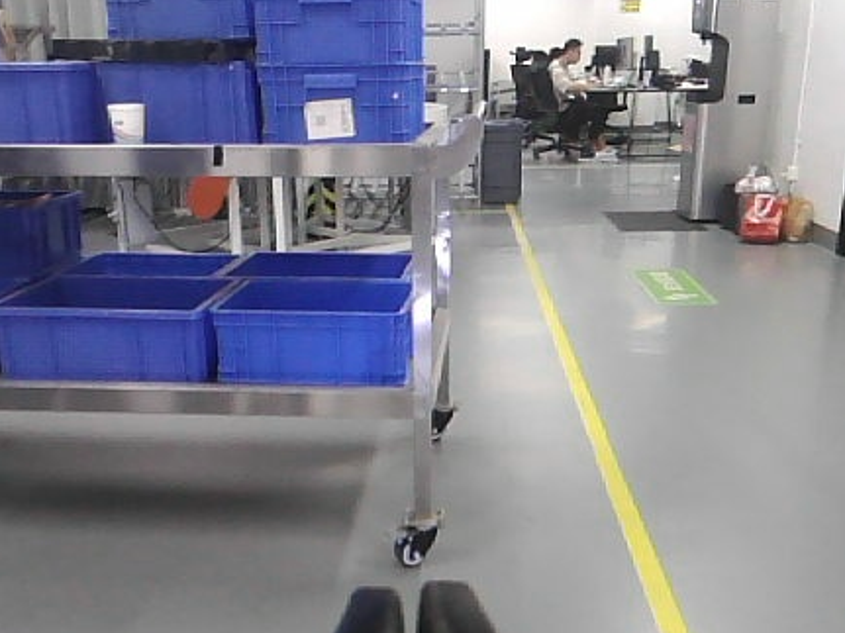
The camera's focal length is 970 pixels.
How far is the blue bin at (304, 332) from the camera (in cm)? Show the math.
Actual size ~ 40.3 cm
Opposite edges: (216, 332), (410, 332)
Size in the image = 410 - 216 = 194 px
Depth = focal length * actual size / size in the image = 970 * 40.3 / 194 = 201.5 cm
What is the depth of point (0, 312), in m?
2.02
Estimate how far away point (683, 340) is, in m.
3.65
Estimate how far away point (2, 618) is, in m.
1.88
